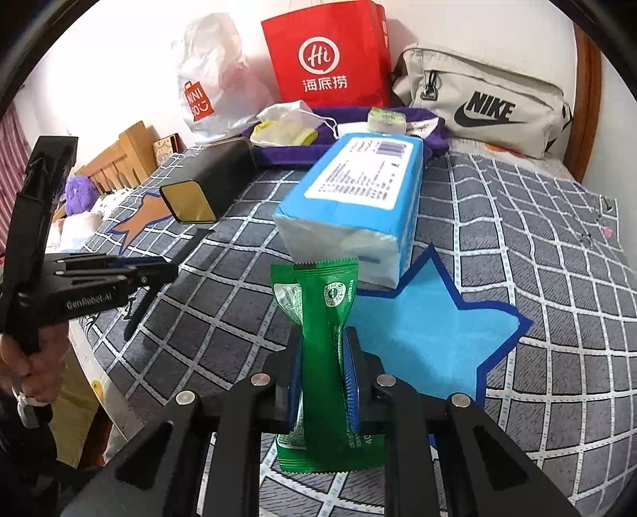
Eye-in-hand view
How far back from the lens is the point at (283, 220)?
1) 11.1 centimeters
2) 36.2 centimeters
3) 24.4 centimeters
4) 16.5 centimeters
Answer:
4
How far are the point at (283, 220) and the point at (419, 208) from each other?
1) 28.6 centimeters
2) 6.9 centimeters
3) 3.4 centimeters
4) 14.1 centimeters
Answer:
4
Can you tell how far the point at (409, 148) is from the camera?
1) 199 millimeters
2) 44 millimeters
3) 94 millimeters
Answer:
1
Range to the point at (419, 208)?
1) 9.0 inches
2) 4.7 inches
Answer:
1
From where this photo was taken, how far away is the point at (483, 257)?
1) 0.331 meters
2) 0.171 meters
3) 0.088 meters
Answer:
2
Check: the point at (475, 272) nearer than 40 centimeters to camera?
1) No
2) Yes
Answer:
2
